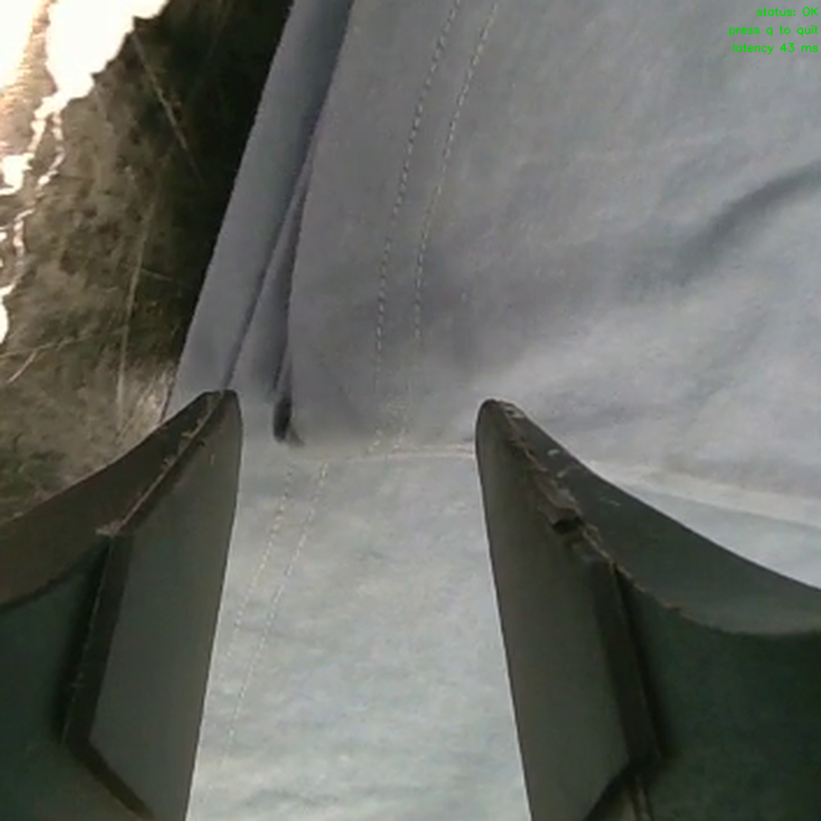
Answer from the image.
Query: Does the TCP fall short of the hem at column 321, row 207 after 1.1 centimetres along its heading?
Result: yep
